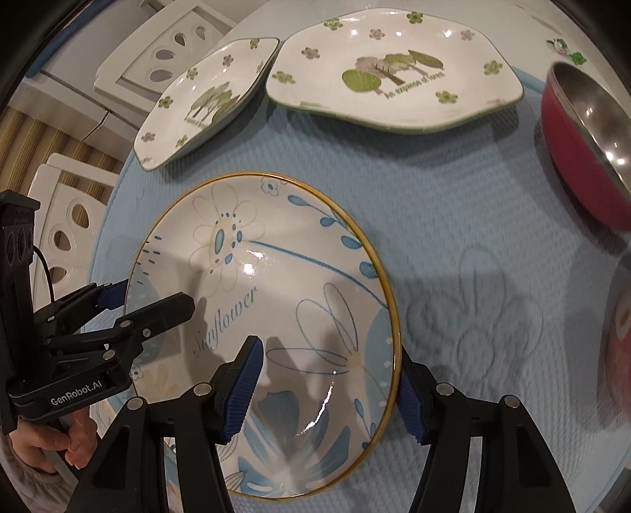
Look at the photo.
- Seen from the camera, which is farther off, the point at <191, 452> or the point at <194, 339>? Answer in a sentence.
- I'd go with the point at <194, 339>.
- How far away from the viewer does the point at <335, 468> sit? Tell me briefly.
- Maybe 8.9 cm.
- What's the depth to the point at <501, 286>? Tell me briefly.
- Looks like 10.1 cm.
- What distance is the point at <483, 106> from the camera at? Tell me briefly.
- 8.4 cm, roughly.
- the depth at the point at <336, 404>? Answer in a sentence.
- It's 10.7 cm away.
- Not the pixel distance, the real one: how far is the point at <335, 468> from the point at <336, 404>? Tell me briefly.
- Roughly 3.3 cm.
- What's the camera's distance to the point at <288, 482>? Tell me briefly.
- 9.8 cm or so.
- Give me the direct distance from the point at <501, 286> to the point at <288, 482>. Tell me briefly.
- About 15.5 cm.
